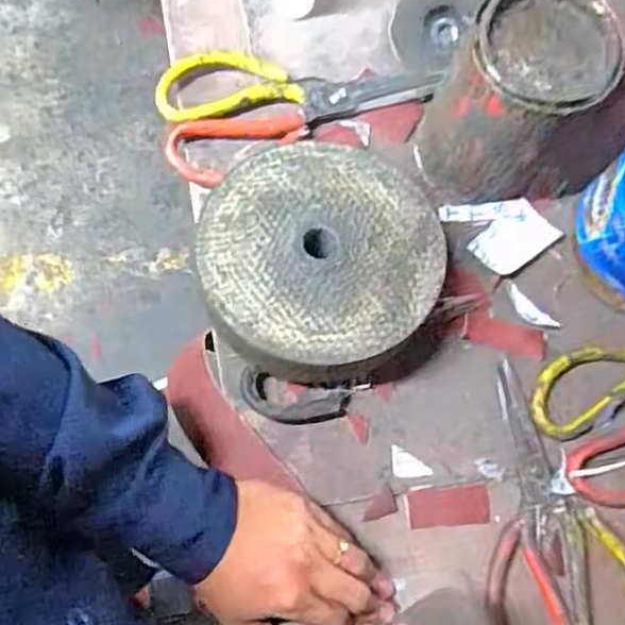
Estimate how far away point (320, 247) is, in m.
0.44
